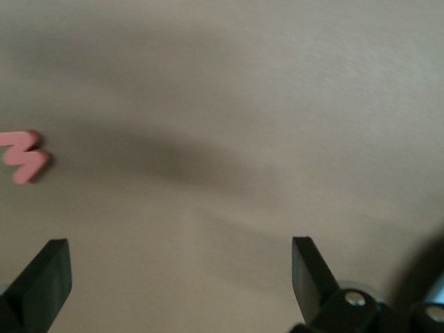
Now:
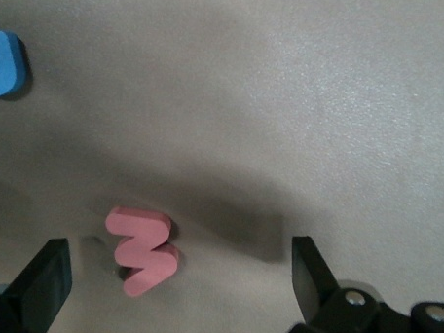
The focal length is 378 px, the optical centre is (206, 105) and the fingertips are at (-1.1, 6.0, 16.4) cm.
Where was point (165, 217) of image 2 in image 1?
[32, 131]
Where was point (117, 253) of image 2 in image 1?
[4, 157]
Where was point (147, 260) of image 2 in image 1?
[24, 158]
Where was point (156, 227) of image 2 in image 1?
[24, 137]
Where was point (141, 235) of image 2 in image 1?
[16, 143]
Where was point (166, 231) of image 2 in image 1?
[31, 139]
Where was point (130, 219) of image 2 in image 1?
[8, 134]
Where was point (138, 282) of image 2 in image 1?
[22, 174]
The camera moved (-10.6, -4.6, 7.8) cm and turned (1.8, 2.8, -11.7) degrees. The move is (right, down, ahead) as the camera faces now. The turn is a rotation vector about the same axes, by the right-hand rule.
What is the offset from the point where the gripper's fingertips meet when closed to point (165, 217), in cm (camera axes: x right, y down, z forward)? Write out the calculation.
Match in image 1: (32, 131)
Lens distortion: small
With the camera's turn undone = (32, 131) rotated by (-1.8, -2.8, 11.7) degrees = (6, 105)
Parallax in x = 6 - 165 = -159 px
Pixels from centre = 6 - 206 = -200 px
Depth = (focal length * move right - pixels from centre * move ahead) / parallax = (378 * (-10.6) - (-200) * 7.8) / (-159) = (-4006.8 - (-1560)) / (-159) = -2446.8 / (-159) = 15.4 cm
Right of the camera = (x - centre x) * depth / focal length = (165 - 206) * 15.4 / 378 = -1.7 cm
Down from the camera = (y - centre y) * depth / focal length = (217 - 105) * 15.4 / 378 = 4.6 cm
From the fingertips = (right, down, depth) - fingertips = (-1.7, 4.6, 15.4) - (-1.1, 6.0, 16.4) = (-0.6, -1.4, -1.0) cm
Is that point where the fingertips would close? maybe
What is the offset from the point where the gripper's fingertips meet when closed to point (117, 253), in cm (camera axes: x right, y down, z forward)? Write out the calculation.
Match in image 1: (4, 157)
Lens distortion: small
With the camera's turn undone = (4, 157) rotated by (-1.8, -2.8, 11.7) degrees = (-29, 125)
Parallax in x = -29 - 117 = -146 px
Pixels from centre = -29 - 206 = -235 px
Depth = (focal length * move right - pixels from centre * move ahead) / parallax = (378 * (-10.6) - (-235) * 7.8) / (-146) = (-4006.8 - (-1833)) / (-146) = -2173.8 / (-146) = 14.9 cm
Right of the camera = (x - centre x) * depth / focal length = (117 - 206) * 14.9 / 378 = -3.5 cm
Down from the camera = (y - centre y) * depth / focal length = (253 - 105) * 14.9 / 378 = 5.8 cm
From the fingertips = (right, down, depth) - fingertips = (-3.5, 5.8, 14.9) - (-1.1, 6.0, 16.4) = (-2.4, -0.2, -1.5) cm
Is that point where the fingertips would close? maybe
